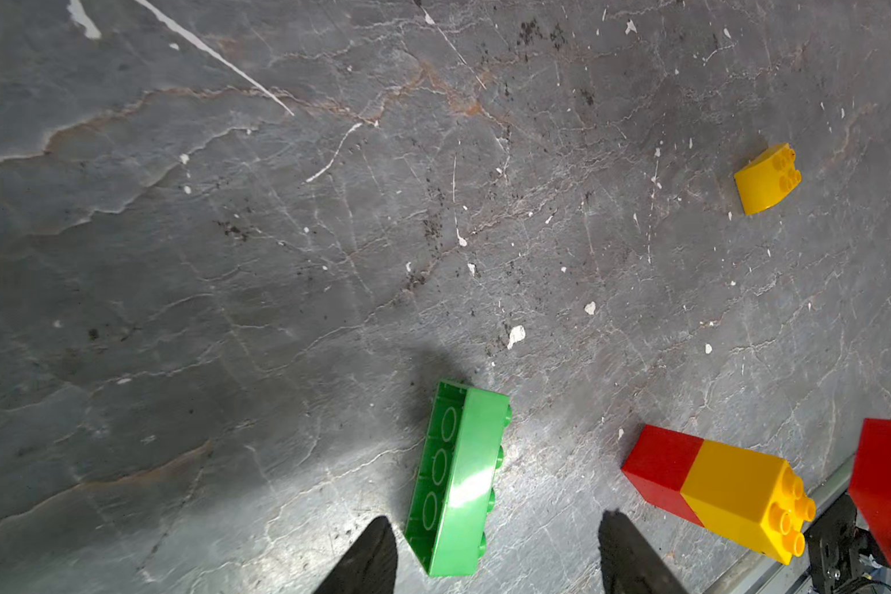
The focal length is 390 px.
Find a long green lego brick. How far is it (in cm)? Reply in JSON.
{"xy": [471, 415], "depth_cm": 14.3}
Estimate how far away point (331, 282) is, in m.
0.150
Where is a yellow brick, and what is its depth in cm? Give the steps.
Position in the image: (744, 487)
Opposite edges: (733, 540), (771, 455)
Span in pixels = sqrt((771 - 733)^2 + (540 - 455)^2) = 93 px
Physical span ≈ 4.1 cm
Distance from the camera = focal length * physical span / span in pixels = 390 * 4.1 / 93 = 17.2 cm
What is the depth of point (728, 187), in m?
0.285
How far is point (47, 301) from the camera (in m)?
0.112
